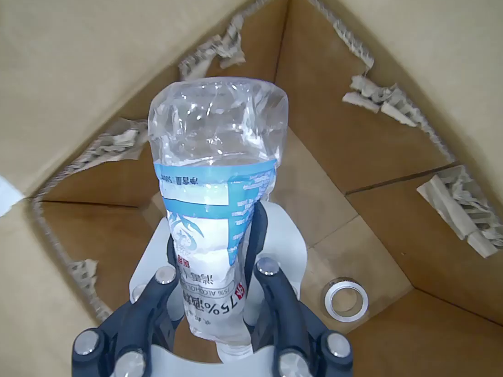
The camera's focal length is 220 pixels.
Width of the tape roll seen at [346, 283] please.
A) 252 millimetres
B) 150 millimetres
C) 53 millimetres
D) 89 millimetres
C) 53 millimetres
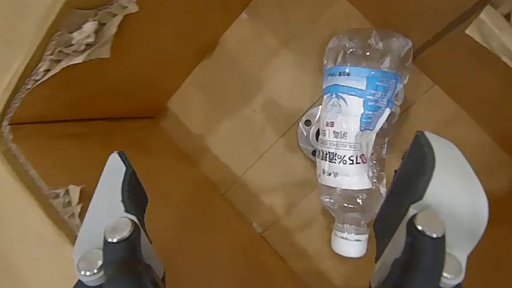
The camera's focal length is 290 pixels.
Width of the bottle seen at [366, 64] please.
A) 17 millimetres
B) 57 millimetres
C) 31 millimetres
B) 57 millimetres
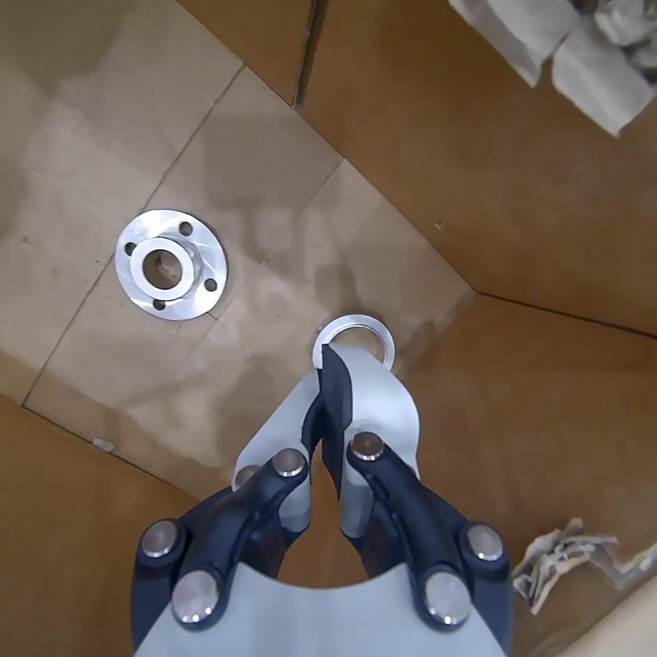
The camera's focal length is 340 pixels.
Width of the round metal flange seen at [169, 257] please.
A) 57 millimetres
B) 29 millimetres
A) 57 millimetres
